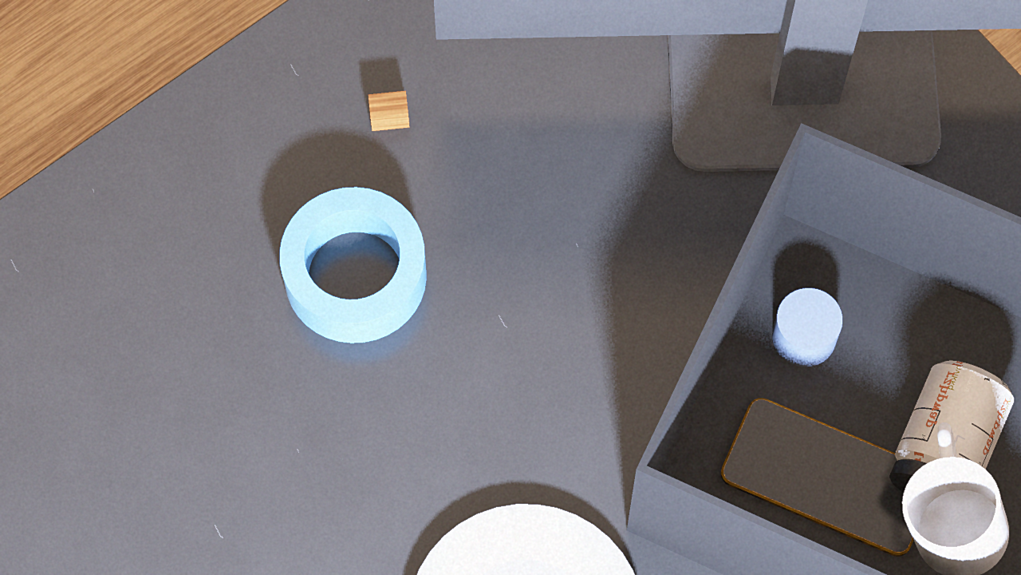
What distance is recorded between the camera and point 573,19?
2.073m

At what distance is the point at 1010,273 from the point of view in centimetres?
204.8

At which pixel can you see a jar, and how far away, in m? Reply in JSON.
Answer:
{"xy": [959, 406], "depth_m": 2.007}

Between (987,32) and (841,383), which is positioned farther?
(987,32)

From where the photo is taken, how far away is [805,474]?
6.761 feet

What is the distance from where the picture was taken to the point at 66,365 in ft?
6.904

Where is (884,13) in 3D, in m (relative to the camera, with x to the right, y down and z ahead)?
(0.294, -0.215, 2.075)

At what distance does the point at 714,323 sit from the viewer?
193.6 centimetres

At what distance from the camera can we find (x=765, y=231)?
2030mm

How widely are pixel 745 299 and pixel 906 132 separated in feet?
0.645

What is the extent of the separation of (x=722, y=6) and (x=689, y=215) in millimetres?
185

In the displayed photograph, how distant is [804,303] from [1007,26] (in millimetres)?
276

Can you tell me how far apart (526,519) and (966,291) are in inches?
15.83

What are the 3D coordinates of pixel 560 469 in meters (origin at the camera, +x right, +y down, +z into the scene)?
(0.039, 0.143, 2.074)

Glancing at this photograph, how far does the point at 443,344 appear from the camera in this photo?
211.0 cm

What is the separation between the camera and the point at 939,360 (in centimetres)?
210.2

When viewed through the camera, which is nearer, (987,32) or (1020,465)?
(1020,465)

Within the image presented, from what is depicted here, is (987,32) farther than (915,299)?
Yes
